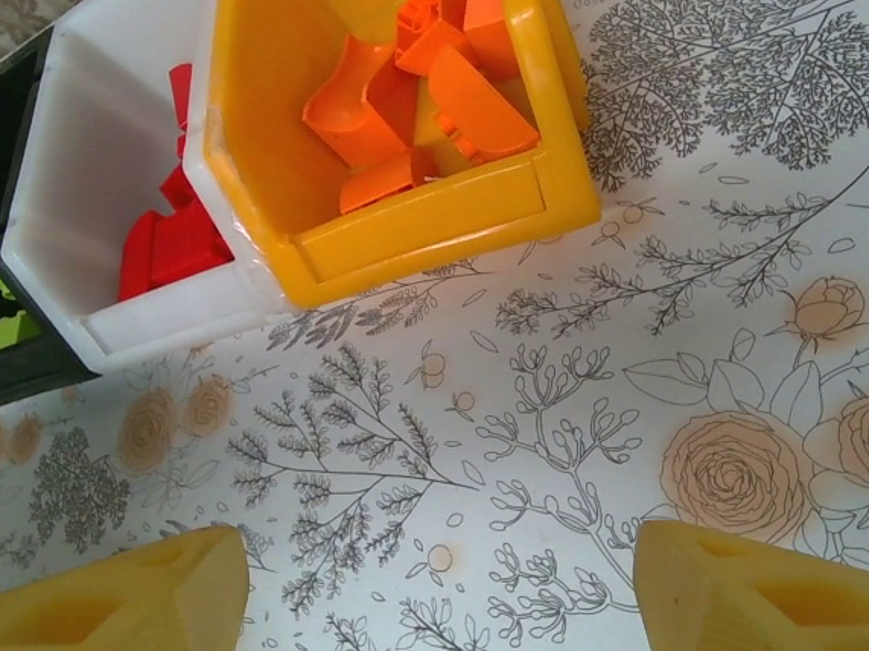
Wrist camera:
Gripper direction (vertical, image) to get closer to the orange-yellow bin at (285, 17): up.
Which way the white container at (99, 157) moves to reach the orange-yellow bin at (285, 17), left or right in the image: right.
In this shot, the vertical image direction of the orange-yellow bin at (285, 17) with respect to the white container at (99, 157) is up.
